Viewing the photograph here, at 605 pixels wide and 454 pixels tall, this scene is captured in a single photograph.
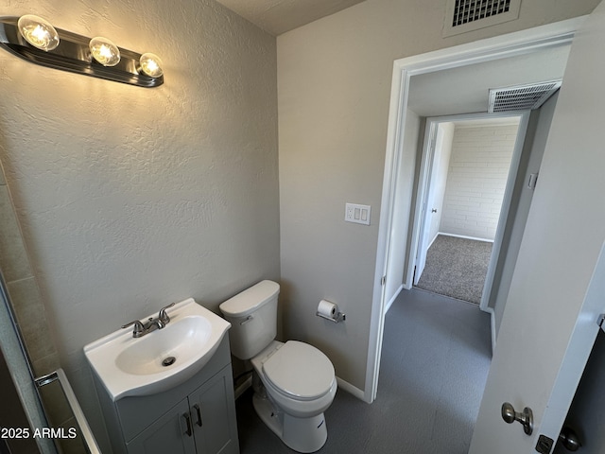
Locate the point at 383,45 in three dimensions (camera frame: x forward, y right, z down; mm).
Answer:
(1188, 384, -860)

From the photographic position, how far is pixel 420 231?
307 cm

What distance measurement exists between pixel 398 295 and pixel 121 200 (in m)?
2.96

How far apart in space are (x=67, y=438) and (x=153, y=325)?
0.48 m

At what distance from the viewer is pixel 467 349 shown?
7.30 feet

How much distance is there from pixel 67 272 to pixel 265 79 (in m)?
1.35

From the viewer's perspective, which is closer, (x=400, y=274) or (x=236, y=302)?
(x=236, y=302)

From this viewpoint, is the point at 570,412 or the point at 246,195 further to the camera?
the point at 246,195

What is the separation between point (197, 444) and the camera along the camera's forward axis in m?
1.17

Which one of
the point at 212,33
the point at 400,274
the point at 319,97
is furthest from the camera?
the point at 400,274

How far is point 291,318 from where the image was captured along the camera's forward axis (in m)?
1.97

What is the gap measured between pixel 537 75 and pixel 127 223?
2.34 meters

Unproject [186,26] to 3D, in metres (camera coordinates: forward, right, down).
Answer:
(1.11, -0.51, -0.89)

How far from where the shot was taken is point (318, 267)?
1708mm

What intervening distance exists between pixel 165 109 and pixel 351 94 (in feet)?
2.96

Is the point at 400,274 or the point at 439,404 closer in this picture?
the point at 439,404

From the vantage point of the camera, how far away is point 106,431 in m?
1.13

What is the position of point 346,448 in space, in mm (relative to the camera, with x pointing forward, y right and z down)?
(1460, 256, 1293)

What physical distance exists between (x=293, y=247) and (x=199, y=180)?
0.79m

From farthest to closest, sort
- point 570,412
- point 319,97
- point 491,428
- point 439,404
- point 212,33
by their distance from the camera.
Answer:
1. point 439,404
2. point 319,97
3. point 212,33
4. point 491,428
5. point 570,412

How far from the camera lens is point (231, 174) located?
1.41 m

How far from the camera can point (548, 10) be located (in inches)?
34.3

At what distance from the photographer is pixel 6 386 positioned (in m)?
0.45
